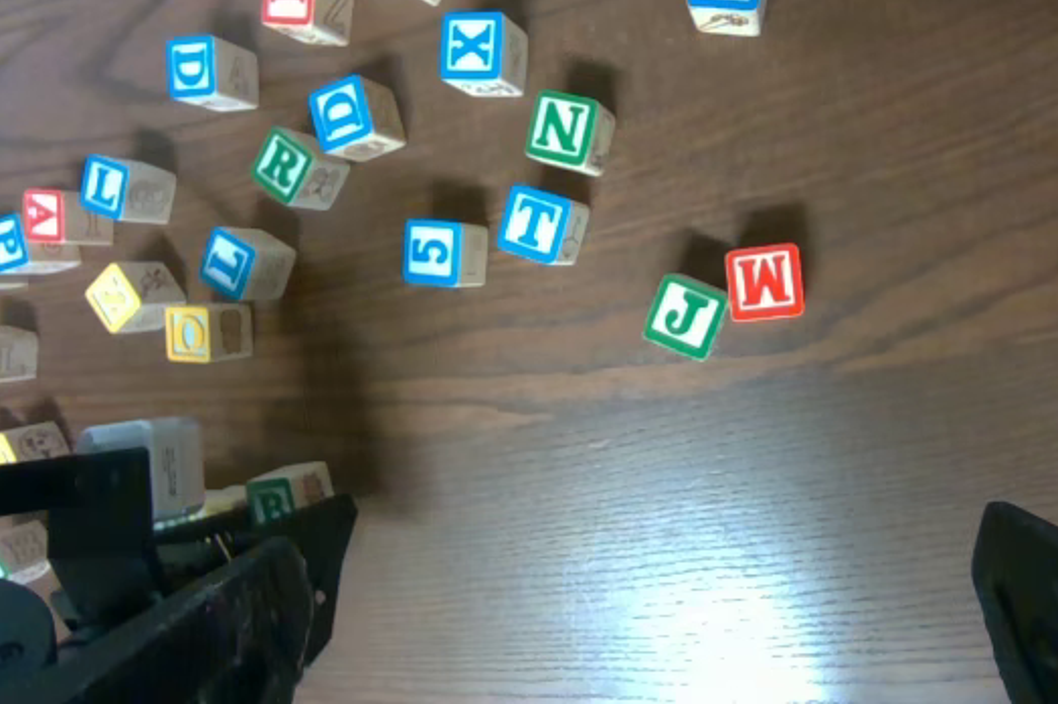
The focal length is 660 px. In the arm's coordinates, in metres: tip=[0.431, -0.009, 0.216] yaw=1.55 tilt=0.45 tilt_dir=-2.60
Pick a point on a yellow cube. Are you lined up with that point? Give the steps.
Yellow cube: at (207, 328)
Where the gripper would land: (741, 388)
Error right in the picture: about -0.281 m
Error up in the picture: about 0.023 m
Picture right, in the arm's axes = (cos(yaw), sin(yaw)) = (cos(1.55), sin(1.55)) = (0.021, 1.000)
Picture up, in the arm's axes = (-sin(yaw), cos(yaw)) = (-1.000, 0.021)
Move = error right * picture right + error up * picture up = -0.281 * (0.021, 1.000) + 0.023 * (-1.000, 0.021) = (-0.029, -0.281) m
New position = tip + move = (0.431, -0.009) + (-0.029, -0.281) = (0.402, -0.290) m
Distance to move = sqrt((-0.029)^2 + (-0.281)^2) = 0.282 m
Lined up (within 0.02 m)? 0.282 >= 0.02, so no
